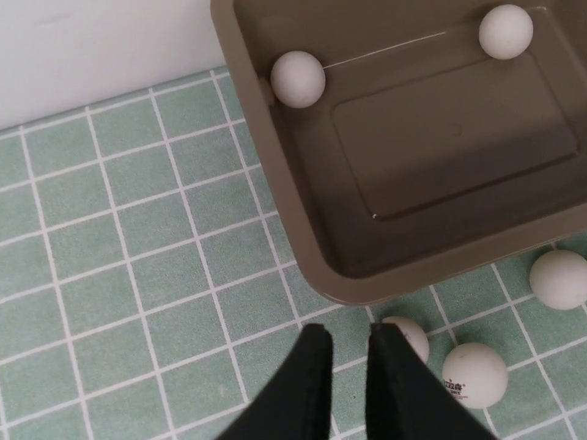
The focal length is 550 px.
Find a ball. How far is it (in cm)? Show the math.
Position in the image: (474, 365)
Edges: (452, 350), (499, 399)
Apparent size = √((499 − 452)² + (399 − 350)²) = 68 px
Actual size ≈ 4.0 cm
Depth = focal length × actual size ÷ apparent size = 550 × 4.0 ÷ 68 = 32.4 cm
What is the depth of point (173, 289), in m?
0.38
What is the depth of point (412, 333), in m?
0.34
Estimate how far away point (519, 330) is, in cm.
38.2
